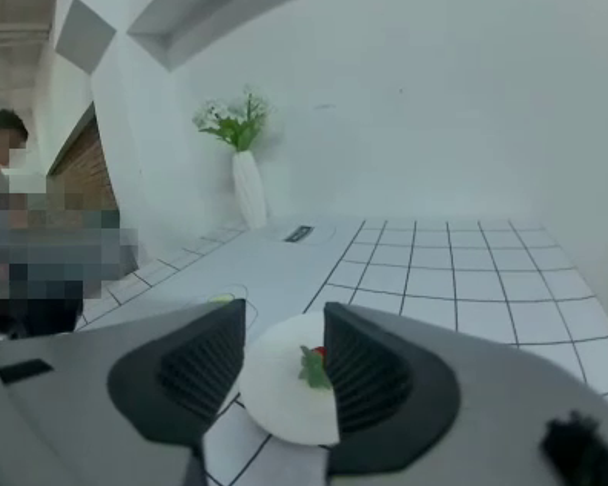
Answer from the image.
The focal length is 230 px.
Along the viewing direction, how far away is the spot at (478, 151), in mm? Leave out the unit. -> 384
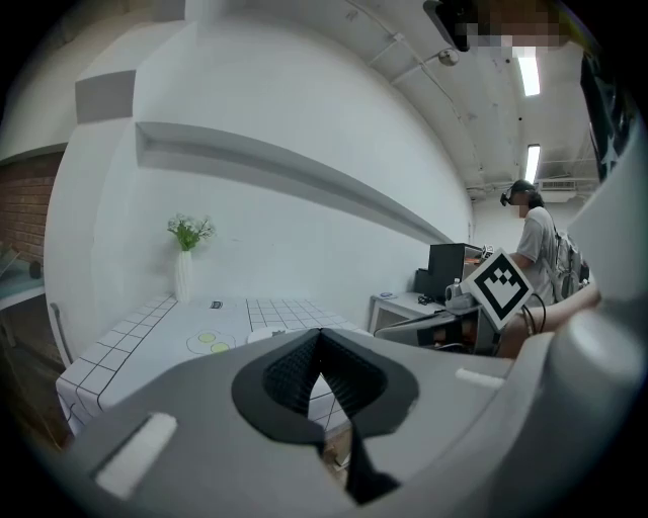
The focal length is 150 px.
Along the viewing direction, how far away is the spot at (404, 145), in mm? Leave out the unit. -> 1142
